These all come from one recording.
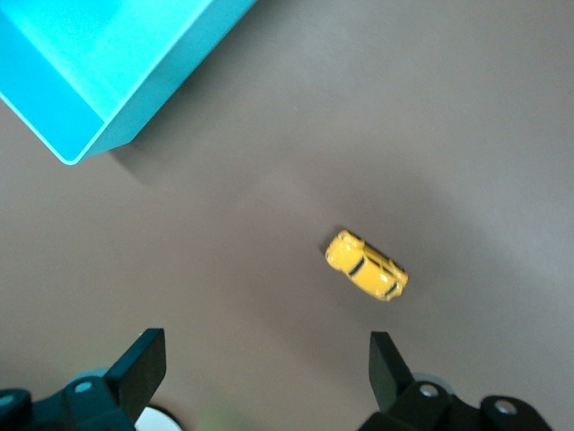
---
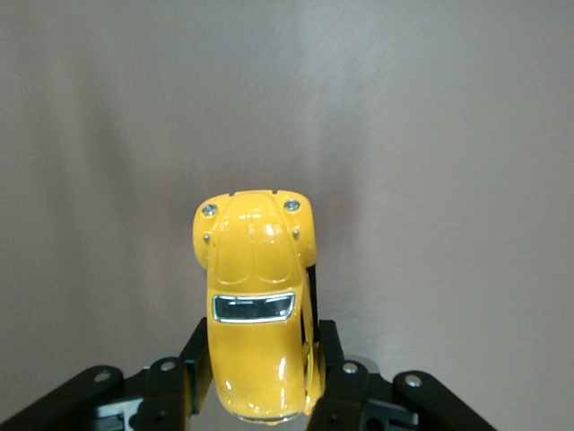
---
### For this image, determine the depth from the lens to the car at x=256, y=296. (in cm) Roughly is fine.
13

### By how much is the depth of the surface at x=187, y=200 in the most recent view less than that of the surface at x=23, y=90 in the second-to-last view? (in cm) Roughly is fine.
19

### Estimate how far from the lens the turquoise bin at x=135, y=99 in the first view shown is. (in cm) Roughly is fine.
34

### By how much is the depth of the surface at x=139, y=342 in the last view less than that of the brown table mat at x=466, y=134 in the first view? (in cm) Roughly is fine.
18

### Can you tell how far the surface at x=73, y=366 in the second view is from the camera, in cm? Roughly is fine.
20

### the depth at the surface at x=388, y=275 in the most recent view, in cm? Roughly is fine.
19

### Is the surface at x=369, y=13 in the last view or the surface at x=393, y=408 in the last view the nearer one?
surface at x=393, y=408 in the last view

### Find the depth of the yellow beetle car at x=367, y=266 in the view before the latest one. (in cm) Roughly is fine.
42

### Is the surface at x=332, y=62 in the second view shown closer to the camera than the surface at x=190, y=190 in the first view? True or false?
True

